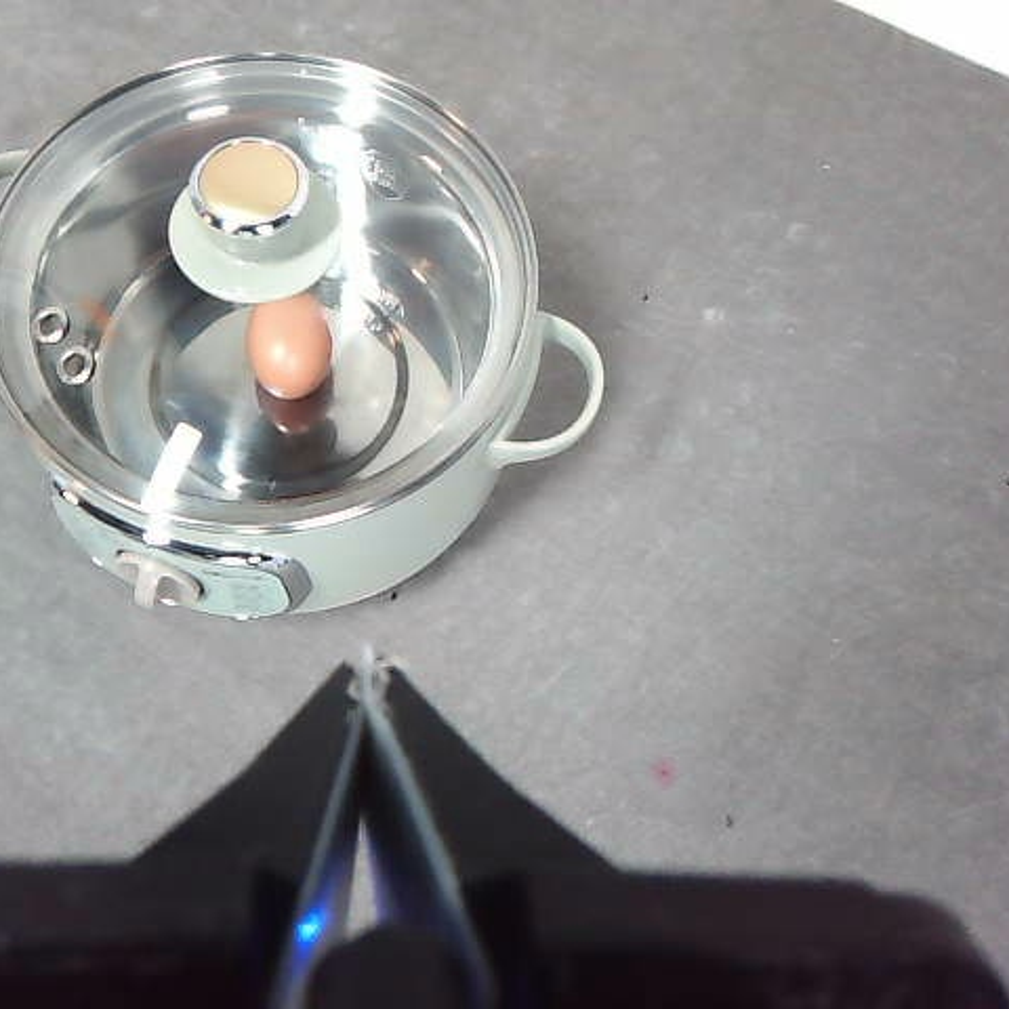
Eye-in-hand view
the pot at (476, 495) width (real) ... 0.232 meters
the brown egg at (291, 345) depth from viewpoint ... 0.446 meters
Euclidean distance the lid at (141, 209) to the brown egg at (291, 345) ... 0.100 meters
